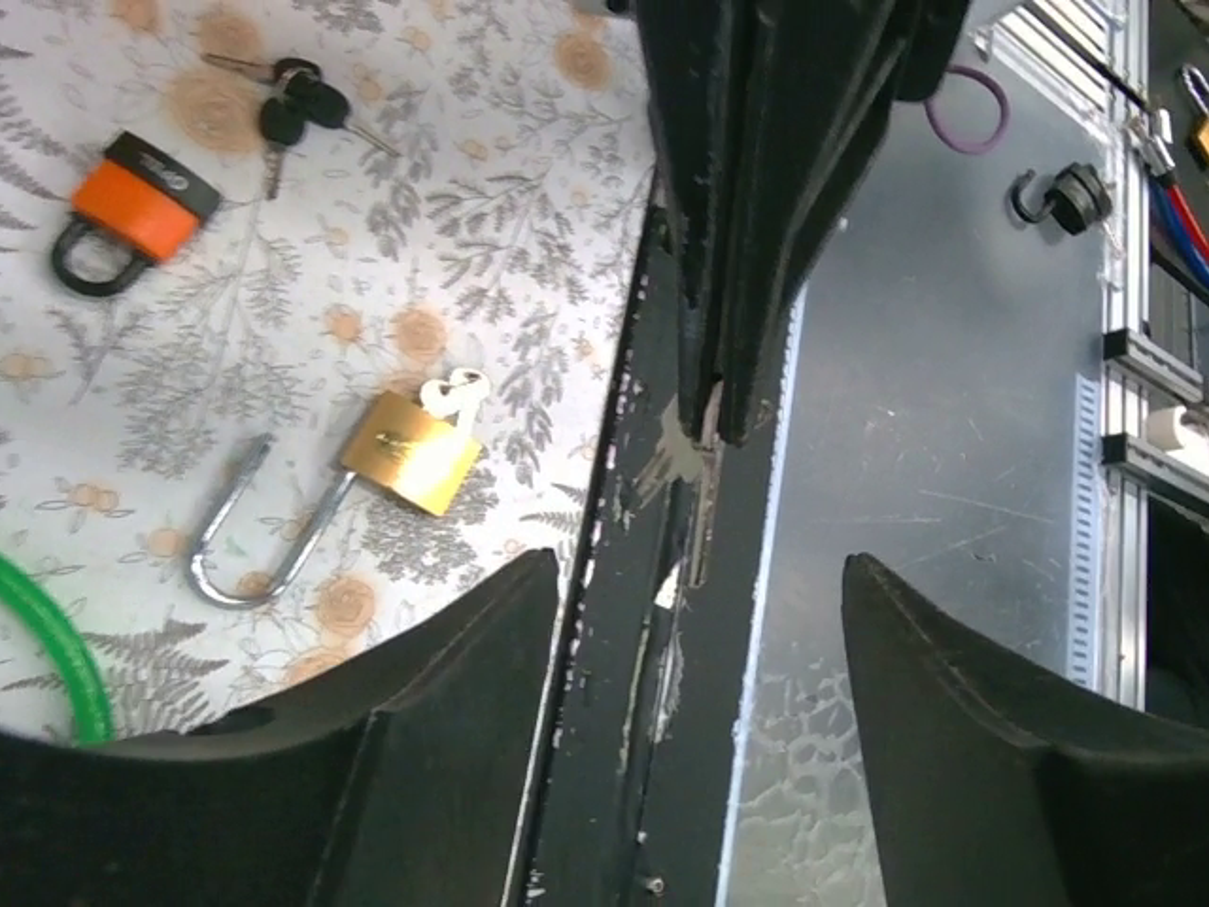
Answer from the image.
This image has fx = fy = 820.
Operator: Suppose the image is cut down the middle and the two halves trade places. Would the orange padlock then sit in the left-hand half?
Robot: No
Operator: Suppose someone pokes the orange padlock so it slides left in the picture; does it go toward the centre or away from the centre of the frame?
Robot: Away from the centre
